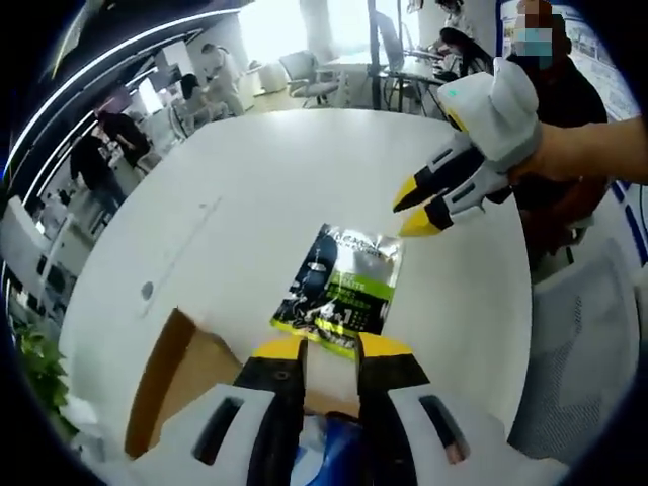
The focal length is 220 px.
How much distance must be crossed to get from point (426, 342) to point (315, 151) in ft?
1.366

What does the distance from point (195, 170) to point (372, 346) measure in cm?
63.4

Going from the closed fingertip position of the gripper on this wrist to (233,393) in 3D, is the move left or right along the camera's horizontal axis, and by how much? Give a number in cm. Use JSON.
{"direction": "left", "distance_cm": 3.1}

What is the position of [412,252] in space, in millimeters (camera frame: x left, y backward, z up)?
(-106, -267, -14)

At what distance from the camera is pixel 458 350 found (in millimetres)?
185

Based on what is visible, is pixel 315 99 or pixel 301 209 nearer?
pixel 301 209

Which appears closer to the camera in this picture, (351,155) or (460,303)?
(460,303)

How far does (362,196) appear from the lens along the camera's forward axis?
33.8cm

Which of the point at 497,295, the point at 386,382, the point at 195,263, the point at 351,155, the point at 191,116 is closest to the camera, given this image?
the point at 386,382

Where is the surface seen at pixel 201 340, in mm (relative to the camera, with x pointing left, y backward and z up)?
(167, -217, -127)

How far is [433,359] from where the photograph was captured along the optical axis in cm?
18.6

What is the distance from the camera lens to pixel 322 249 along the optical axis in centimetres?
28.6

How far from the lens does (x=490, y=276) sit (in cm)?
22.6

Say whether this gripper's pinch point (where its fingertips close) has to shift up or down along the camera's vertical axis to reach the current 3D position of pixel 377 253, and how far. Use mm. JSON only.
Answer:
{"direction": "up", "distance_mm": 35}

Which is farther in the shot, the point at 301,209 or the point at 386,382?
the point at 301,209

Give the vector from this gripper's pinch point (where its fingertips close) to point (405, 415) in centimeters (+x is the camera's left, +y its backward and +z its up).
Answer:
(-2.6, 7.7, -0.4)

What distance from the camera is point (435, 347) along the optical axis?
193mm

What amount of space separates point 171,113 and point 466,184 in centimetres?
275.7

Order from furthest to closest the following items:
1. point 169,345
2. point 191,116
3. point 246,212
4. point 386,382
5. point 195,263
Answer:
point 191,116
point 246,212
point 195,263
point 169,345
point 386,382

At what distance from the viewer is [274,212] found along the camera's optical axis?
34.4 cm

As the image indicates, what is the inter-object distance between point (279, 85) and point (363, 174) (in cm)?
439.1

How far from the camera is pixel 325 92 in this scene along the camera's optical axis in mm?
2006

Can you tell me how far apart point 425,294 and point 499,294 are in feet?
0.360

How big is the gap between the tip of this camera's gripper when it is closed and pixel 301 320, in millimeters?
116

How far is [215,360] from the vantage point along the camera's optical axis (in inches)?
8.08

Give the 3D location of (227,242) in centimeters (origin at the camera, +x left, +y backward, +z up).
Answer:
(17.0, -32.0, -0.1)

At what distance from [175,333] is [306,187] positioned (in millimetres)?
311
